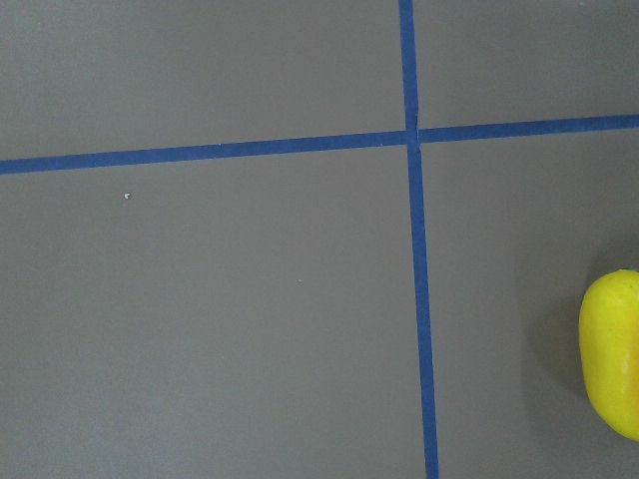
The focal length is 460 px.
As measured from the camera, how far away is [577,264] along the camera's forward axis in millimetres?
334

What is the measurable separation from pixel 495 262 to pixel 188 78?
0.839 ft

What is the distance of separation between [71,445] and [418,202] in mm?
316

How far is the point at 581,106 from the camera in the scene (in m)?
0.326

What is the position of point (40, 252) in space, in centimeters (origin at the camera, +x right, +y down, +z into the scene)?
(-20.3, 0.8, 33.7)

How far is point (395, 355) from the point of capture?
34.1 cm

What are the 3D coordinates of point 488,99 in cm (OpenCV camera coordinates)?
(11.9, -10.0, 32.7)

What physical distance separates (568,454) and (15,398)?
1.363 feet

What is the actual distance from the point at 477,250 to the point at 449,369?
90 mm

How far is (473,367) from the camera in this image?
0.341 meters

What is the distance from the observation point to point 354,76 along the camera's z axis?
32.6cm

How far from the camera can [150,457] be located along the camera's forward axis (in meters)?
0.348

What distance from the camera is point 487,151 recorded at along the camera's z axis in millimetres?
329

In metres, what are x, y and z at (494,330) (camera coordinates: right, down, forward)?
(0.128, 0.065, 0.338)

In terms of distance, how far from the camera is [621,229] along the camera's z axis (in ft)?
1.090

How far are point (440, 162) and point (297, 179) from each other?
0.338 ft

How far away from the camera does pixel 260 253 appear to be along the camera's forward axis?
0.336 m

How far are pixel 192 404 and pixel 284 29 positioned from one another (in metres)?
0.280
